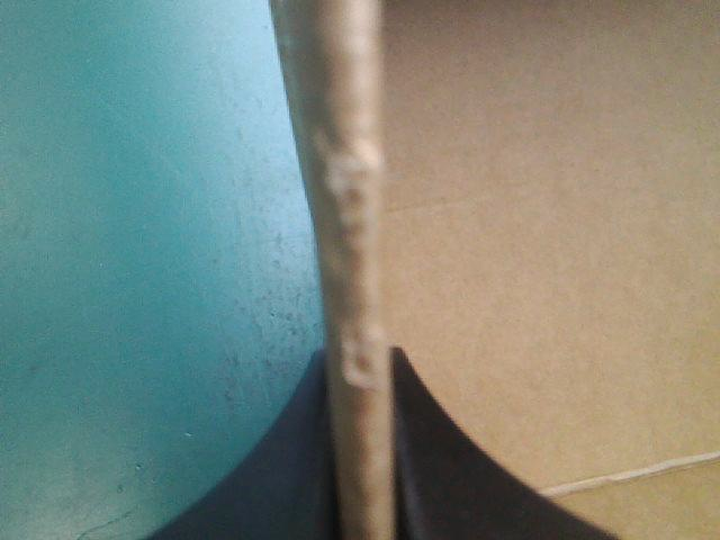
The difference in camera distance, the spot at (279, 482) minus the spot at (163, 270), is -9.3 in.
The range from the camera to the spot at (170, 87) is 13.1 in.
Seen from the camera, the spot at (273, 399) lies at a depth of 11.6 in.
